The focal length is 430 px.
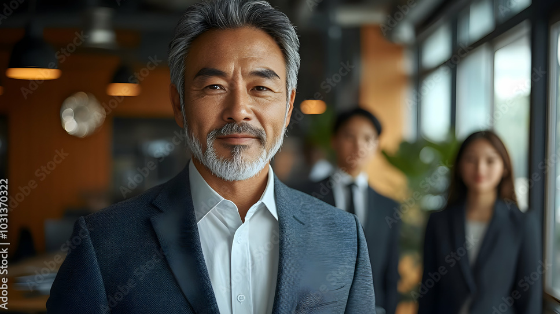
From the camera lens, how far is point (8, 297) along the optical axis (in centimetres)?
296

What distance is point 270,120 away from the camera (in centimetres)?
133

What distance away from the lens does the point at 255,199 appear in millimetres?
1414

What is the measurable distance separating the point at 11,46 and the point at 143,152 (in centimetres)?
230

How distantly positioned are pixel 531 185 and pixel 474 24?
6.30 feet

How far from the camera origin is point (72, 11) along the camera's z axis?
17.9 feet

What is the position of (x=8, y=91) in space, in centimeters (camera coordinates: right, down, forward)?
(-409, -99, 654)

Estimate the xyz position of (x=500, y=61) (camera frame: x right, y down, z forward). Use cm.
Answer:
(199, -86, 391)

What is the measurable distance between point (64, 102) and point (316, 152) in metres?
3.95

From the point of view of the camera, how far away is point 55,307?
1222mm

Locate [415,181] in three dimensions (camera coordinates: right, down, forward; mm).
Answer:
(1359, 240, 4340)

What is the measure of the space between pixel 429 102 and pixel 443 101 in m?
0.55

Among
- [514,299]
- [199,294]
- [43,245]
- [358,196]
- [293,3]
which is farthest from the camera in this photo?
[293,3]

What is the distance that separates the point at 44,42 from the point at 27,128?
13.5ft

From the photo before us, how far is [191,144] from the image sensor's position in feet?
4.48

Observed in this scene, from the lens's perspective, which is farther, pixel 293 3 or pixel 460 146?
pixel 293 3

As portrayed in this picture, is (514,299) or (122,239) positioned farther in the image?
(514,299)

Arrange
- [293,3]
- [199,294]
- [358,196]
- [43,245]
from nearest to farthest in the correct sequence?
[199,294], [358,196], [43,245], [293,3]

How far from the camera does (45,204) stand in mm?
6490

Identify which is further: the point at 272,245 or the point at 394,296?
the point at 394,296

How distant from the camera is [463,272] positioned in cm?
306

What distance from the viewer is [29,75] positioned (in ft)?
10.3

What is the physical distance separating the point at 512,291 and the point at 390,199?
1107mm
